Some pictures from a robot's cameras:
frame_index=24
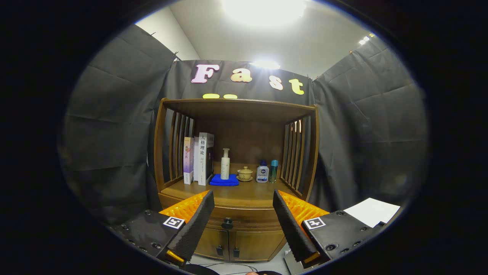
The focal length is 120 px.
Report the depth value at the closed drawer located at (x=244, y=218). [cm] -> 33.7 cm
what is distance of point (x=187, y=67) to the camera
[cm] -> 100.3 cm
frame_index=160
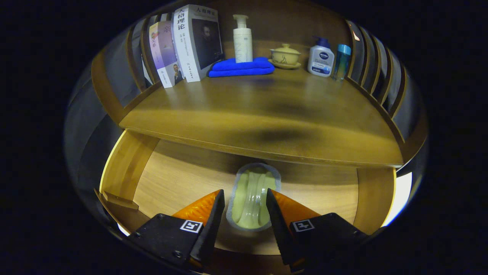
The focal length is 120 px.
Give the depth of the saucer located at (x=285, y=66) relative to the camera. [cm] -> 23.3 cm
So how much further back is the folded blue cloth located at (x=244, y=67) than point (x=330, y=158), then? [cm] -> 11.1 cm
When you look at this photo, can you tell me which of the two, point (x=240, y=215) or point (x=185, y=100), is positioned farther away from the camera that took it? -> Point (x=185, y=100)
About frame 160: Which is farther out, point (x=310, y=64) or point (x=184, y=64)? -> Point (x=310, y=64)
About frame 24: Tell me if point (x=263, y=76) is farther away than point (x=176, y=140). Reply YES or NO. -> YES
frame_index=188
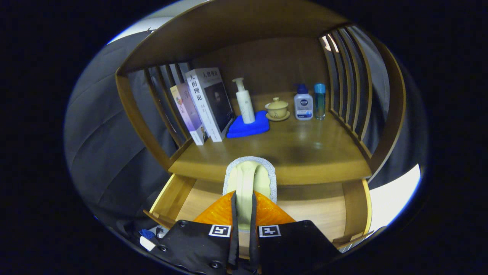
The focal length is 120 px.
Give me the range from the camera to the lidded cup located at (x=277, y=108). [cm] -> 37.4 cm
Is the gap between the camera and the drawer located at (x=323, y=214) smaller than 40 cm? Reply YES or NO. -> YES
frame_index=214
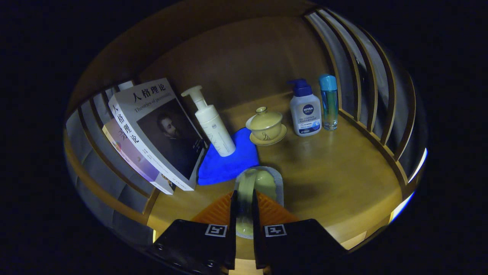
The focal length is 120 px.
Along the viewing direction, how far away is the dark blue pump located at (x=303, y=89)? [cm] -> 18.8 cm
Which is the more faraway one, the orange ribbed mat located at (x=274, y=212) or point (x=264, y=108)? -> Point (x=264, y=108)
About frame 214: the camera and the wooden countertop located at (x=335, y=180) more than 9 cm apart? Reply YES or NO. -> YES
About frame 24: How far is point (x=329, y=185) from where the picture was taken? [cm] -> 83.2 cm
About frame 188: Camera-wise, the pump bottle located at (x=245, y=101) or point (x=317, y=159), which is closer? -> Point (x=317, y=159)
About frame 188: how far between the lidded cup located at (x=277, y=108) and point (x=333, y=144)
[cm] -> 21.1 cm
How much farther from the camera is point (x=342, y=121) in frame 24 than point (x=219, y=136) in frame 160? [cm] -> 77.1 cm
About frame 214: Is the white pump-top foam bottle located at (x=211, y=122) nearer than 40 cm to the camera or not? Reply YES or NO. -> YES
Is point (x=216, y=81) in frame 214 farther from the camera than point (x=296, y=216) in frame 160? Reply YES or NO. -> YES
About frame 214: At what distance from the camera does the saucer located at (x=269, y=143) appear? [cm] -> 25.9 cm
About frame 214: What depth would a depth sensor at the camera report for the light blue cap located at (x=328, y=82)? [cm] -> 16.3 cm
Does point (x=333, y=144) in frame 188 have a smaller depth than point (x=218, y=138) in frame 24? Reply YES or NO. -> YES
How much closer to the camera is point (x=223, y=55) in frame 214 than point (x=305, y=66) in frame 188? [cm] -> 11.1 cm
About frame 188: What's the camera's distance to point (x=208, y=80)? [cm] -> 31.8 cm
